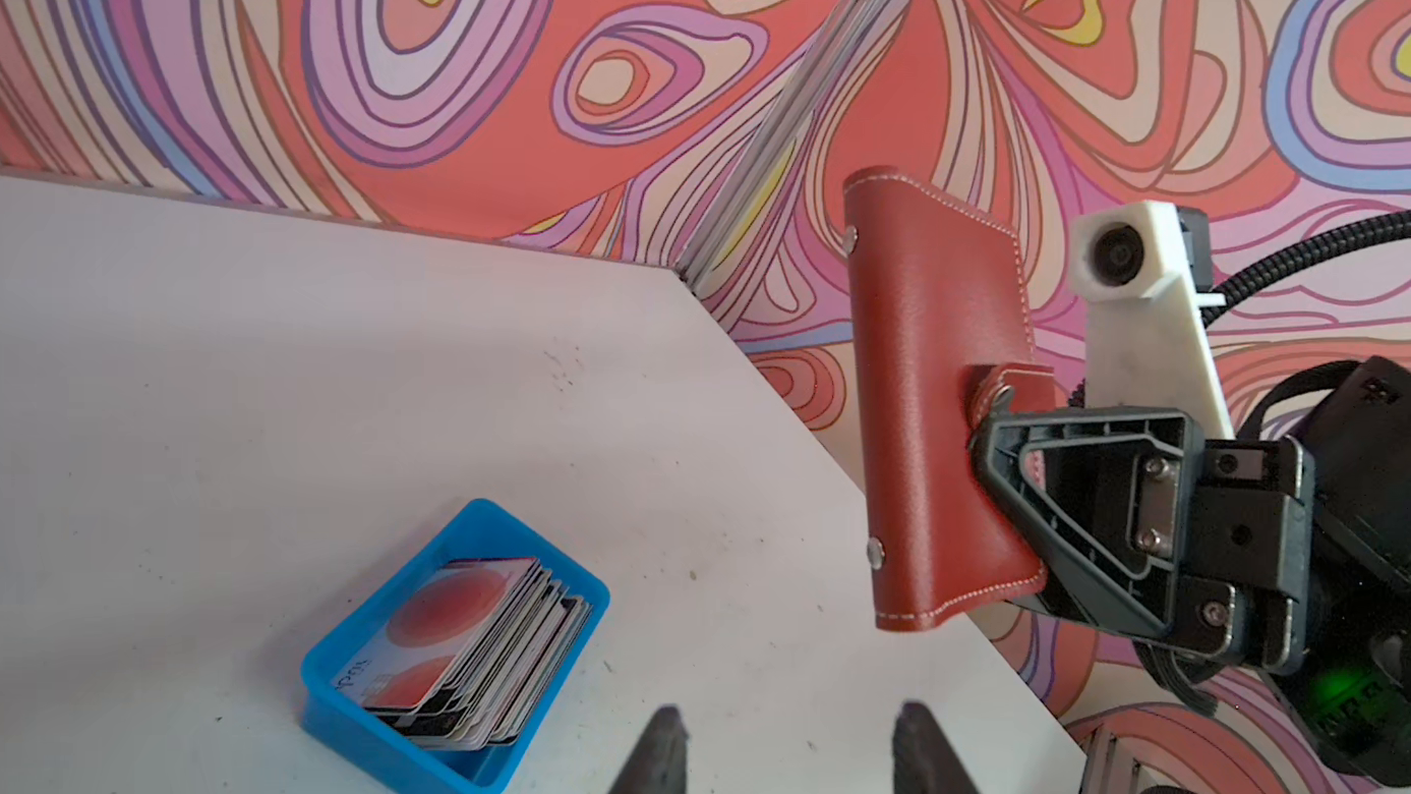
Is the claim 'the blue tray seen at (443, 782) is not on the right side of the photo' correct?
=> yes
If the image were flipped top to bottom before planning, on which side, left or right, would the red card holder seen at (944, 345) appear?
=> right
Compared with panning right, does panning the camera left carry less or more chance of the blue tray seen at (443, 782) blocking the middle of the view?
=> more
